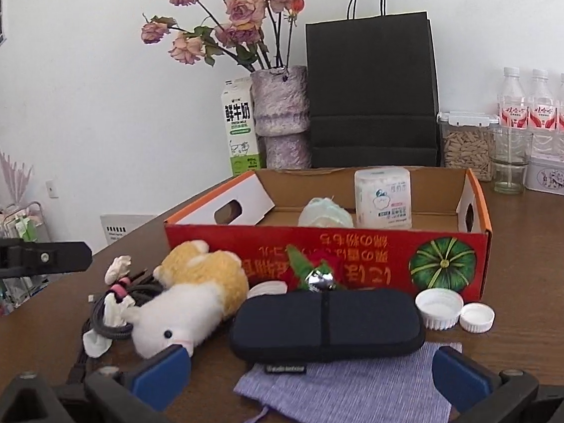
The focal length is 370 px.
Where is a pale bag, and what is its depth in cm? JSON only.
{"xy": [325, 213], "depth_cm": 40.9}
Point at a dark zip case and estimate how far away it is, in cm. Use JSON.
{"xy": [327, 325], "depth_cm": 25.7}
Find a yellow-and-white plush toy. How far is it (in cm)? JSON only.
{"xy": [192, 299], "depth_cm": 28.8}
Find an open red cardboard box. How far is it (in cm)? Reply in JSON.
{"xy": [329, 244], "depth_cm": 32.6}
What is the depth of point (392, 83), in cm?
62.2
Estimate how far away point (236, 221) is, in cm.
49.0
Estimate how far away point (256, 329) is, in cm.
26.4
